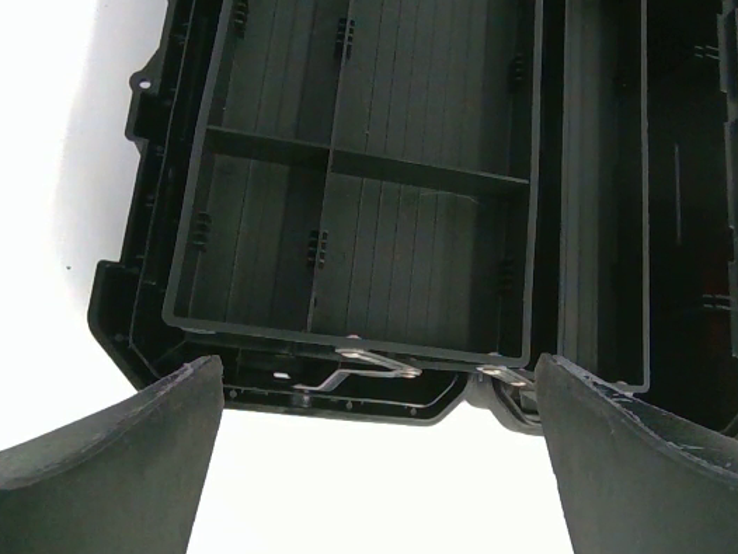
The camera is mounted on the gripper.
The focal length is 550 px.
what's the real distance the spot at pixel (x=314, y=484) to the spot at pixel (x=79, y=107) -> approx. 32.3cm
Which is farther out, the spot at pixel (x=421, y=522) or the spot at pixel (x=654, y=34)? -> the spot at pixel (x=654, y=34)
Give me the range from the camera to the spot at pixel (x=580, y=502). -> approx. 11.2cm
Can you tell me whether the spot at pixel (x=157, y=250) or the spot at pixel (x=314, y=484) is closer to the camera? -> the spot at pixel (x=157, y=250)
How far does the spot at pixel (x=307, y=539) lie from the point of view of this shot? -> approx. 38.3cm
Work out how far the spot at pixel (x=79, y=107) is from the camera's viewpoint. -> approx. 40.7cm
